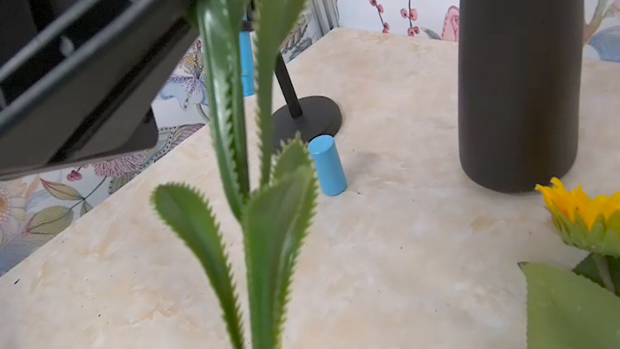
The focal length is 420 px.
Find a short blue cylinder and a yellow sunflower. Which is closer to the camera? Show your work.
Short blue cylinder: at (323, 149), depth ~ 43.2 cm
Yellow sunflower: at (618, 225), depth ~ 26.6 cm
Comparison: 26.6 < 43.2
Answer: yellow sunflower
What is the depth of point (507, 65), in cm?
30.6
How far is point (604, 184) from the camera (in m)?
0.356
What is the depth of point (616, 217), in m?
0.264
